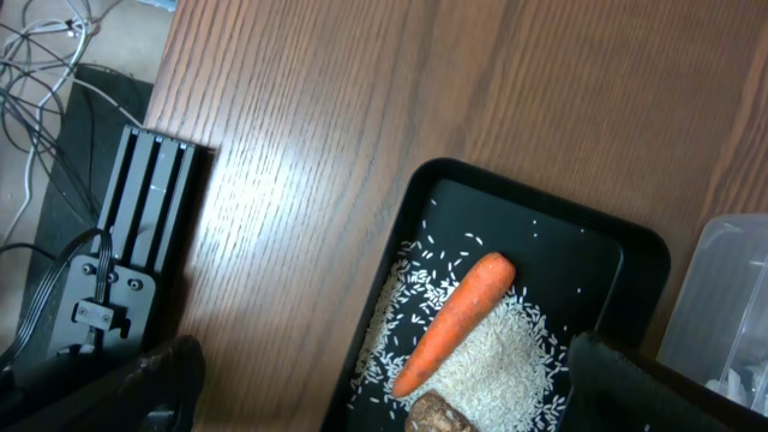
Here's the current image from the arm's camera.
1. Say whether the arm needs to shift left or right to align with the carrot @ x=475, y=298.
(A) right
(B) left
(A) right
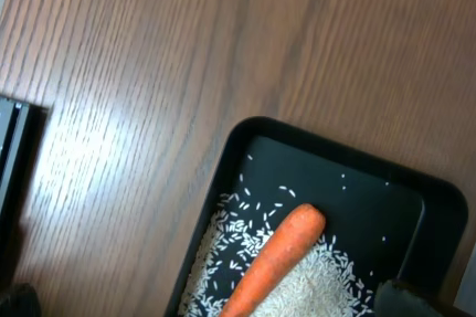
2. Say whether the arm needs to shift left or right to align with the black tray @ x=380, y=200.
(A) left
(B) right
(B) right
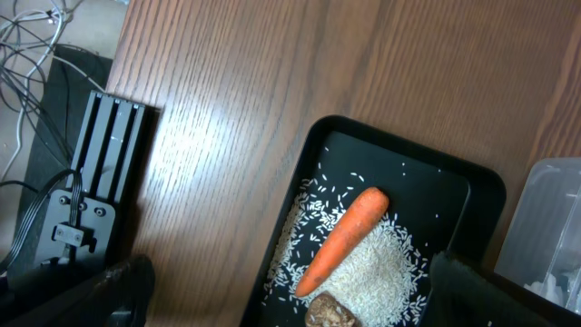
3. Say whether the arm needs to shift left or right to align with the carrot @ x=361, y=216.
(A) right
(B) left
(A) right
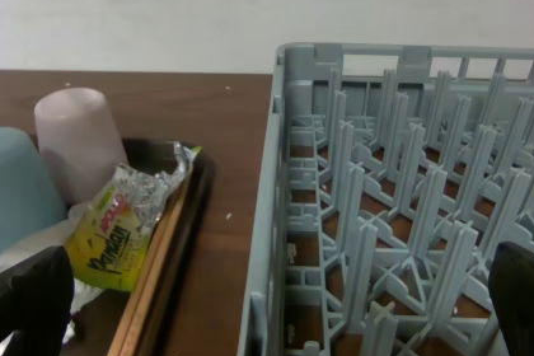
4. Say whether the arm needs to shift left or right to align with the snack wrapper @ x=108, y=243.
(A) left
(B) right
(A) left
